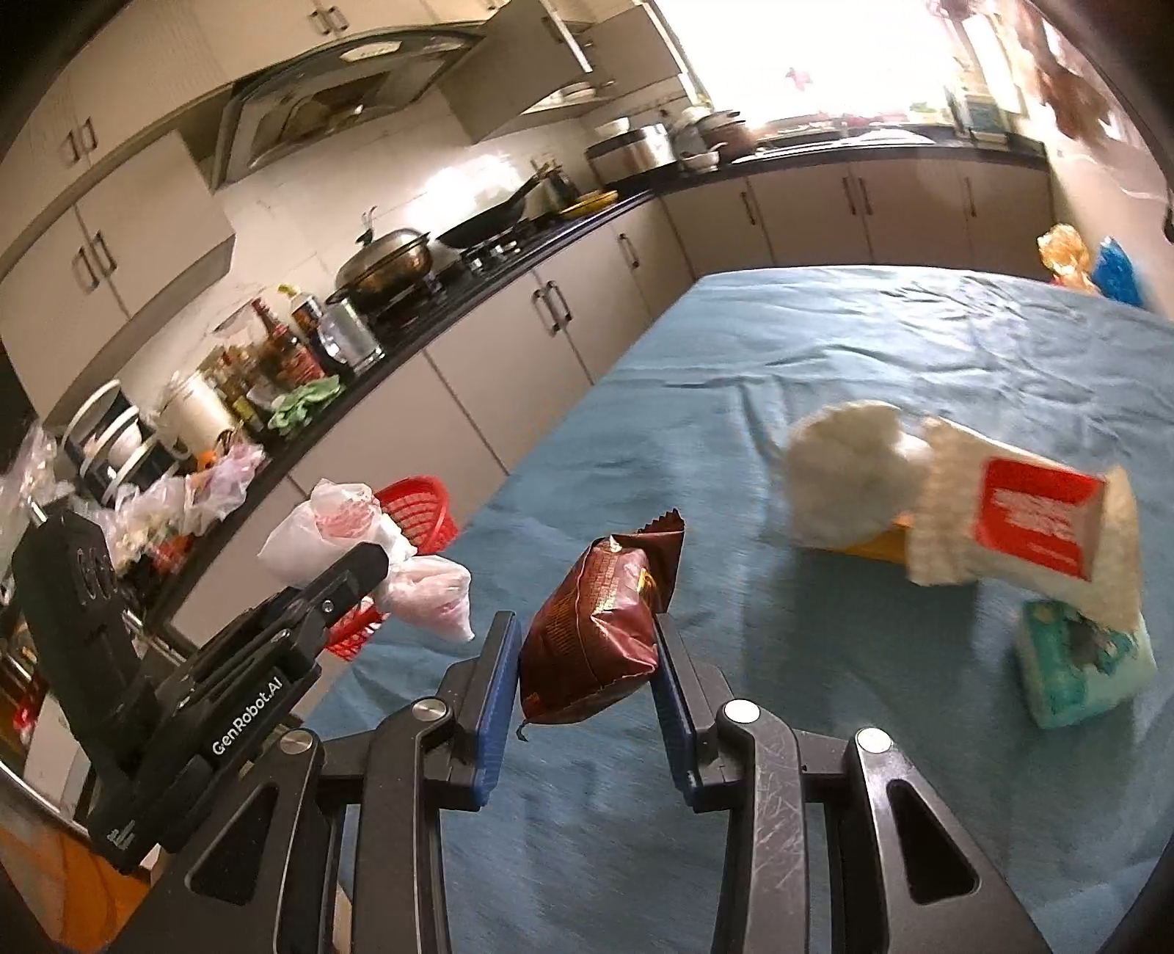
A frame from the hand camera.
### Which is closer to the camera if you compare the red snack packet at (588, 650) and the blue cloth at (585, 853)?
red snack packet

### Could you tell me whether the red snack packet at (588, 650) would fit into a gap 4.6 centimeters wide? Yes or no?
yes

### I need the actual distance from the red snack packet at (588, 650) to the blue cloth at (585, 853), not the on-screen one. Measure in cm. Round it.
11

